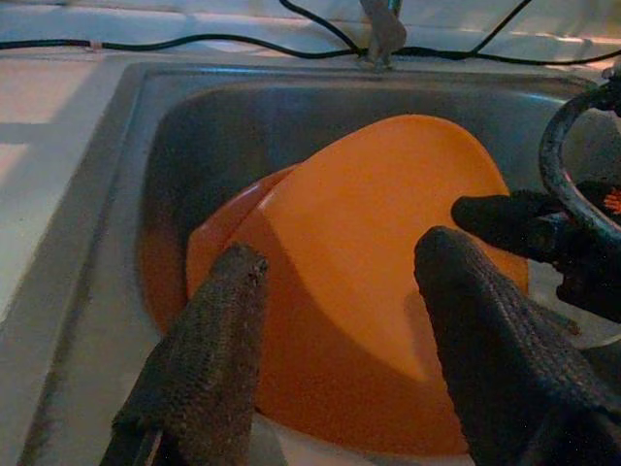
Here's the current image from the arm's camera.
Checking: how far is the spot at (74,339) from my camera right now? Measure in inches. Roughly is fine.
5 in
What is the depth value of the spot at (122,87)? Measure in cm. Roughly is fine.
32 cm
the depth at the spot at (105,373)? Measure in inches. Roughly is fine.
5 in
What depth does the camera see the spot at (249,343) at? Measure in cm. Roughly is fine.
8 cm
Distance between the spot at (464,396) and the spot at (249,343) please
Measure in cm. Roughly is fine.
4 cm
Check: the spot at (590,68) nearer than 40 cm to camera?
no
